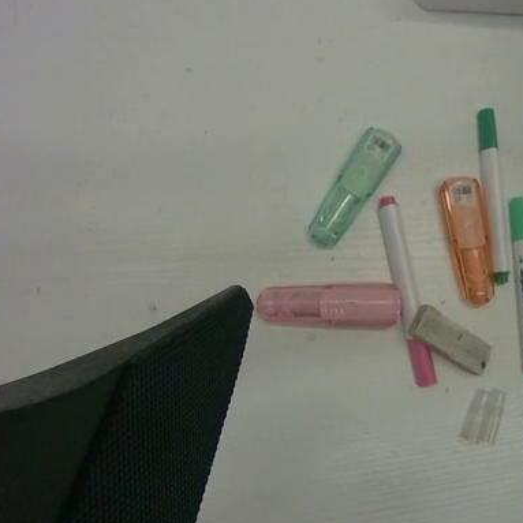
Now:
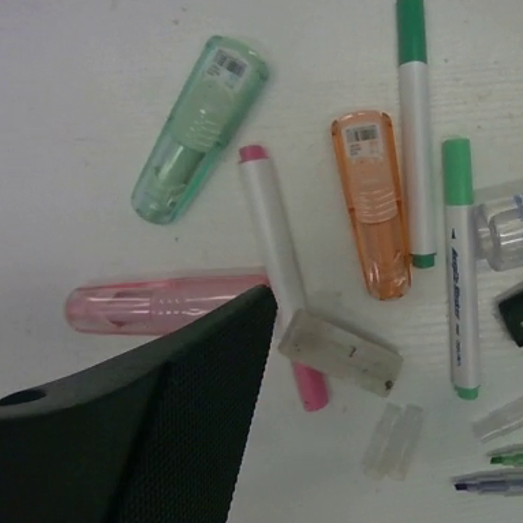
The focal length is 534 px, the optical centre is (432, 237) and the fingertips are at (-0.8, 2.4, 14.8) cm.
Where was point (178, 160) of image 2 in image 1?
[344, 203]
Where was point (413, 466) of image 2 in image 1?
[498, 437]
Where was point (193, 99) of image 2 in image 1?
[357, 164]
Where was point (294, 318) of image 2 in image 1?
[420, 310]
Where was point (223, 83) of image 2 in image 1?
[376, 155]
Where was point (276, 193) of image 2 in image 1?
[402, 229]
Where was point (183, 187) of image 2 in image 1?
[343, 222]
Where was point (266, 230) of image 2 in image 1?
[399, 251]
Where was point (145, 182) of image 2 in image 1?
[320, 217]
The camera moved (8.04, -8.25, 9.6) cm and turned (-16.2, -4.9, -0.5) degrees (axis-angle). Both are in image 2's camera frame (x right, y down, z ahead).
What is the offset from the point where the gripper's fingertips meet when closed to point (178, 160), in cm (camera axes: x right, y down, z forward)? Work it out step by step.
Same point in image 1: (344, 203)
Lens distortion: small
Corrected for the turn = (344, 203) rotated by (16.2, 4.9, 0.5) degrees = (388, 45)
Disparity in x = 388 - 178 = 210 px
Pixels from centre = 388 - 432 = -44 px
Depth = (focal length * move right - pixels from centre * move ahead) / disparity = (534 * 8.04 - (-44) * 9.6) / 210 = (4293.36 - (-422.4)) / 210 = 4715.76 / 210 = 22.5 cm
Right of the camera = (x - centre x) * depth / focal length = (178 - 432) * 22.5 / 534 = -10.7 cm
Down from the camera = (y - centre y) * depth / focal length = (160 - 237) * 22.5 / 534 = -3.2 cm
From the fingertips = (right, down, depth) - fingertips = (-10.7, -3.2, 22.5) - (-0.8, 2.4, 14.8) = (-9.9, -5.6, 7.7) cm
Would closing now pinch that exact spot? no
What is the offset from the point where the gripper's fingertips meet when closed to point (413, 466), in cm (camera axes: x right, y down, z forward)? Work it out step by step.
Same point in image 1: (498, 437)
Lens distortion: small
Corrected for the turn = (498, 437) rotated by (16.2, 4.9, 0.5) degrees = (539, 280)
Disparity in y = 280 - 466 = -186 px
Pixels from centre = 280 - 237 = 43 px
Depth = (focal length * move down - pixels from centre * move ahead) / disparity = (534 * (-8.25) - 43 * 9.6) / (-186) = (-4405.5 - 412.8) / (-186) = -4818.3 / (-186) = 25.9 cm
Right of the camera = (x - centre x) * depth / focal length = (413 - 432) * 25.9 / 534 = -0.9 cm
Down from the camera = (y - centre y) * depth / focal length = (466 - 237) * 25.9 / 534 = 11.1 cm
From the fingertips = (right, down, depth) - fingertips = (-0.9, 11.1, 25.9) - (-0.8, 2.4, 14.8) = (-0.1, 8.7, 11.1) cm
Would closing now pinch that exact spot? no
